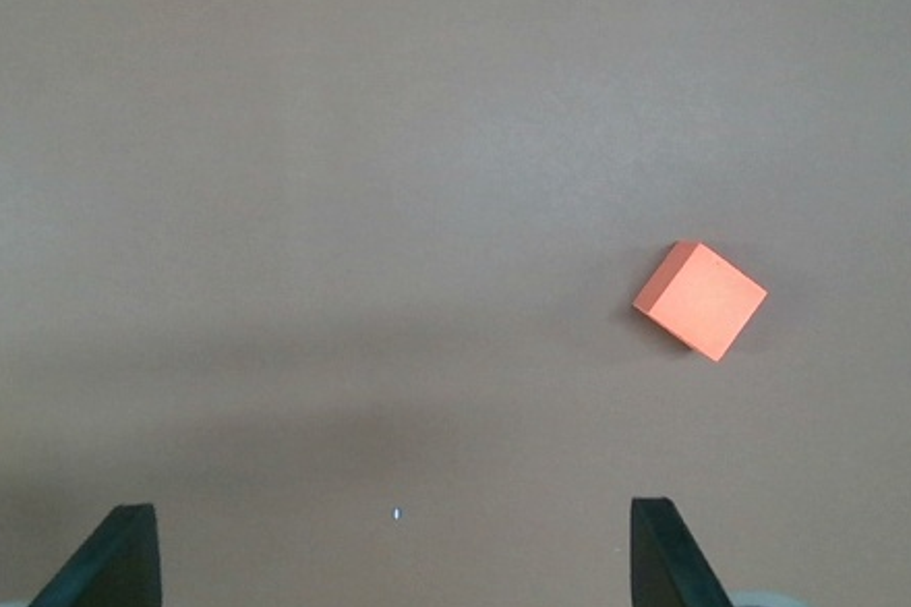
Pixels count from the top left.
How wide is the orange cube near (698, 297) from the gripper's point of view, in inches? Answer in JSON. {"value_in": 2.8}
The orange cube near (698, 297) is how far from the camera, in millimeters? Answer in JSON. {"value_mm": 556}
